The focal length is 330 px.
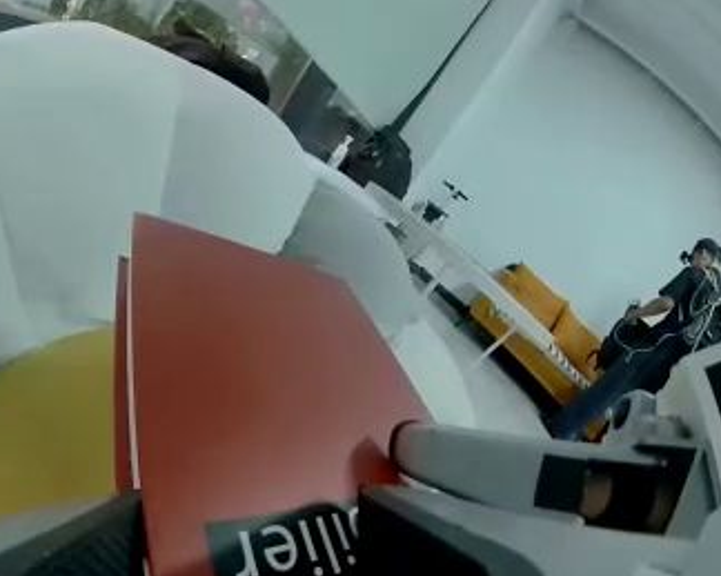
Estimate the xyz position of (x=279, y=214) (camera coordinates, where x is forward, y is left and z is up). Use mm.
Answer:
(452, 108, 103)

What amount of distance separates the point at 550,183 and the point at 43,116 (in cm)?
332.3

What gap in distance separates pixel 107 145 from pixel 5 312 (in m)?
0.201

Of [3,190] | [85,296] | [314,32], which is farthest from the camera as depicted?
[314,32]

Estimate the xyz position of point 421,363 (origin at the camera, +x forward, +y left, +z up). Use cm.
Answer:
(51.2, -9.4, -11.2)

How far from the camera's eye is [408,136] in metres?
2.069

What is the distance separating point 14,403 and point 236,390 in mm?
211

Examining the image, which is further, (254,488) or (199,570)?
(254,488)

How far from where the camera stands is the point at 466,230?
10.028 feet

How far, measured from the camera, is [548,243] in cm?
290.5

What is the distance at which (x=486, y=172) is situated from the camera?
2.942 metres

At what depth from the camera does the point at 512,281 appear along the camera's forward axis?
273.9 cm

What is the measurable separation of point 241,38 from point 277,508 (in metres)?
1.101

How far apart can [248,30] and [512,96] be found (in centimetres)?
271.1

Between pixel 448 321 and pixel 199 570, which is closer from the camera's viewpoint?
pixel 199 570

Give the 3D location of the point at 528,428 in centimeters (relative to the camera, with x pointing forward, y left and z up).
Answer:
(194.4, -104.8, -80.2)

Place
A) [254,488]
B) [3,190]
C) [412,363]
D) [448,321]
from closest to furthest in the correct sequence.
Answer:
[254,488] < [3,190] < [412,363] < [448,321]

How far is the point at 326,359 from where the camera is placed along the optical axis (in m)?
0.164

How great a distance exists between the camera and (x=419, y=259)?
3215 millimetres

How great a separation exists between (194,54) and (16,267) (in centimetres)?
56.3

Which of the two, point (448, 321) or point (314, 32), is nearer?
point (314, 32)

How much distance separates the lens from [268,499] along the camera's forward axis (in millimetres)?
102

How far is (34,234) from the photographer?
8.45 inches
